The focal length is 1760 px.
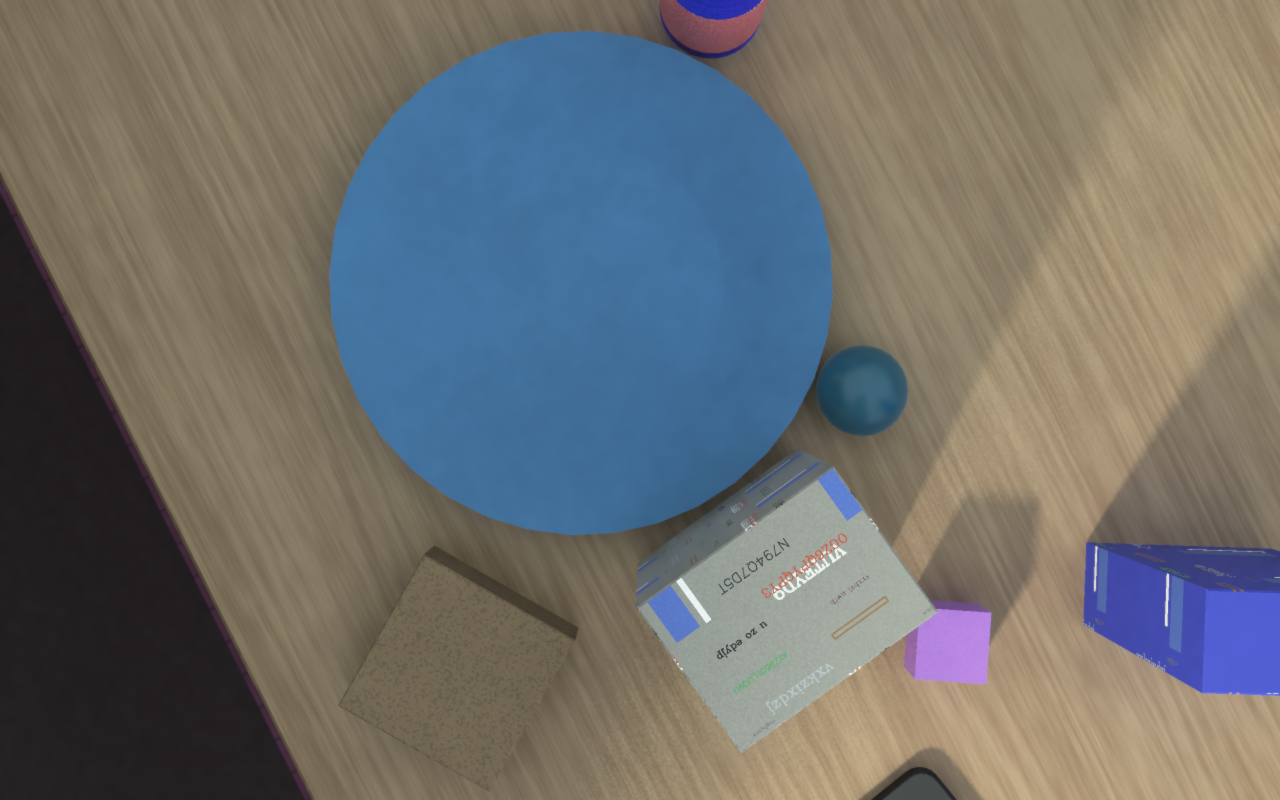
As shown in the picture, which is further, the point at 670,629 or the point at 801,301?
the point at 801,301

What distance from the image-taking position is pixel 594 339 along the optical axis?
841mm

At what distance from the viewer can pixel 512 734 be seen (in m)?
0.81

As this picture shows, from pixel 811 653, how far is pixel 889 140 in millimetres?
279

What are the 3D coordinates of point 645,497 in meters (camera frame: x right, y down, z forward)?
(0.003, 0.046, 0.826)

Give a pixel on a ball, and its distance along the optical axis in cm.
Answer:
(862, 390), 80.2 cm

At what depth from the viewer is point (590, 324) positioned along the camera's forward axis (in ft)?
2.76

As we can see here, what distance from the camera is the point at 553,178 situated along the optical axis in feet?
2.75

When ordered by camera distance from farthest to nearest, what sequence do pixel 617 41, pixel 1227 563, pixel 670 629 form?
pixel 617 41
pixel 1227 563
pixel 670 629

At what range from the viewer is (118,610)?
135.8 centimetres

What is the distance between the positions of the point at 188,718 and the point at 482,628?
670 millimetres

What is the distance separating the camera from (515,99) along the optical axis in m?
0.83

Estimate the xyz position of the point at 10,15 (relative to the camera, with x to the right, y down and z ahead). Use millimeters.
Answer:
(-302, -184, 843)

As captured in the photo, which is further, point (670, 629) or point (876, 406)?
point (876, 406)

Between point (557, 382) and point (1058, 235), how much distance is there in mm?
250

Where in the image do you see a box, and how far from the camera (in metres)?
[778,596], 0.684 metres

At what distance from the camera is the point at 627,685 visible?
2.780ft

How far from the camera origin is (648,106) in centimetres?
83.1

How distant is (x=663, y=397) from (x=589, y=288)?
6.3 centimetres
